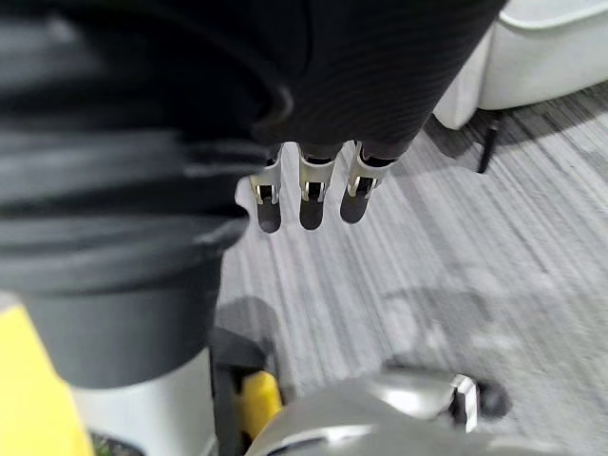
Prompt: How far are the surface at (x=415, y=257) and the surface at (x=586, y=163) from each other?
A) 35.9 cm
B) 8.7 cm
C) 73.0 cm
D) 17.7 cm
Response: A)

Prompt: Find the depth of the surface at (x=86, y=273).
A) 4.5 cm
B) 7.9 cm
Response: A)

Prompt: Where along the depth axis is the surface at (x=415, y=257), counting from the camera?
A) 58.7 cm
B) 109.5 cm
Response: A)

